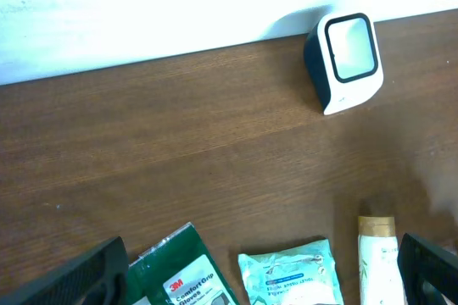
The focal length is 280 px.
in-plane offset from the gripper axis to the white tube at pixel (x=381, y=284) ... Right: 152mm, then down: 237mm.
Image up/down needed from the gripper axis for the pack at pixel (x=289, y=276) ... Down.
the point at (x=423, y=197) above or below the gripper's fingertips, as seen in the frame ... Above.
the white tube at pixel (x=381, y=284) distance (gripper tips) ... 331mm.
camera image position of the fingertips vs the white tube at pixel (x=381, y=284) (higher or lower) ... Higher.
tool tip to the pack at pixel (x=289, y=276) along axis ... 167mm.
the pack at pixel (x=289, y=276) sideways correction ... Right: 31mm.
